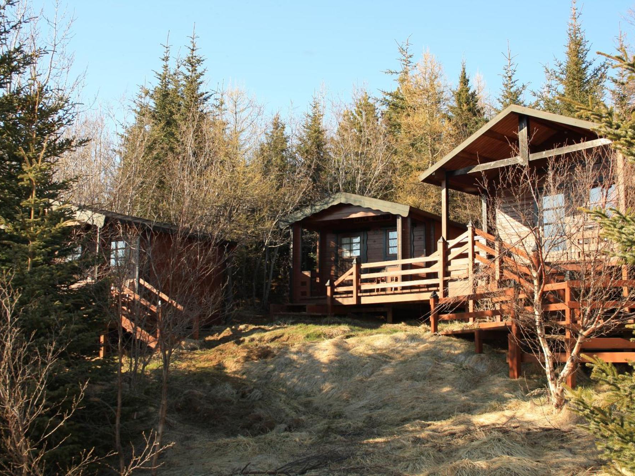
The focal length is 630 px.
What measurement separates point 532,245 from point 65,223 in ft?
35.3

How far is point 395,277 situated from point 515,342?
7.66 meters

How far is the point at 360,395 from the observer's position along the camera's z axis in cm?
1315

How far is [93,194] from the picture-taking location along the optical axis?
913 inches

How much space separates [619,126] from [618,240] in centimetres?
116

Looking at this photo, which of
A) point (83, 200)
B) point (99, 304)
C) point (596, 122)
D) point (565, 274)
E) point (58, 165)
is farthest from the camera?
point (83, 200)

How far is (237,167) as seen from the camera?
25503 mm

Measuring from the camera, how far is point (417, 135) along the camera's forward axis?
3062 centimetres

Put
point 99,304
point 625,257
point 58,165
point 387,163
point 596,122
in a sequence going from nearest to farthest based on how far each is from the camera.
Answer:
point 625,257
point 596,122
point 99,304
point 58,165
point 387,163

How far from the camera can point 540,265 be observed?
10.6m

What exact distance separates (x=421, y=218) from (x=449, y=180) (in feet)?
8.36

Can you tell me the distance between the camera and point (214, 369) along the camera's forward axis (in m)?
15.1

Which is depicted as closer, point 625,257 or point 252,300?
point 625,257

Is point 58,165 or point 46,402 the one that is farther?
point 58,165

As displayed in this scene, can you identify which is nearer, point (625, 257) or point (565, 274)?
point (625, 257)

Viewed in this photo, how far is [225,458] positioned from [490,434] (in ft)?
13.7

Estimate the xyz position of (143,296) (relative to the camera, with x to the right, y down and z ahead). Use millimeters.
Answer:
(-4577, 1554, 16670)

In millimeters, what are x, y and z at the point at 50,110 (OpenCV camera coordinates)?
(-4798, -2303, 11362)

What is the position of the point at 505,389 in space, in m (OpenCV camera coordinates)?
(3.59, 2.89, 12.19)

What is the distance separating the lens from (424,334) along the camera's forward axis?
15688mm

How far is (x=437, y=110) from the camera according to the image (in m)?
32.7

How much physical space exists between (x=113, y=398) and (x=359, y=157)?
22981 millimetres

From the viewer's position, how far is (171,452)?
423 inches
